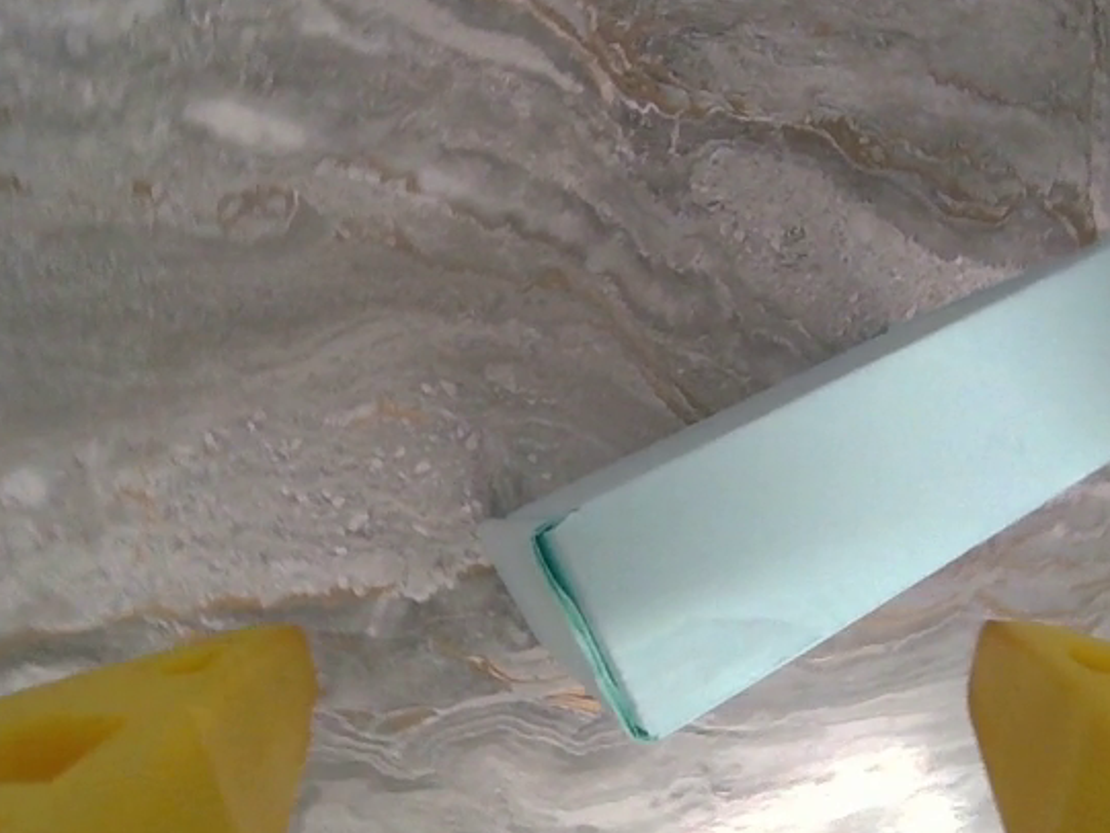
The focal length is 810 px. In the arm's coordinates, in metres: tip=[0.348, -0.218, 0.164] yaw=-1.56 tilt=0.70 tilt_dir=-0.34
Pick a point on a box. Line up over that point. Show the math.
Box: pixel (864, 481)
Where the gripper would land: (564, 629)
Error right in the picture ≈ 0.055 m
Error up in the picture ≈ 0.025 m
Picture right, in the arm's axes = (cos(yaw), sin(yaw)) = (cos(-1.56), sin(-1.56)) = (0.011, -1.000)
Picture up, in the arm's axes = (-sin(yaw), cos(yaw)) = (1.000, 0.011)
Move = error right × picture right + error up × picture up = 0.055 × (0.011, -1.000) + 0.025 × (1.000, 0.011) = (0.026, -0.055) m
Target = tip + move = (0.348, -0.218) + (0.026, -0.055) = (0.374, -0.273) m
Length of the move = √(0.026² + (-0.055)²) = 0.061 m
Lined up already (within 0.02 m)? 0.061 ≥ 0.02, so no
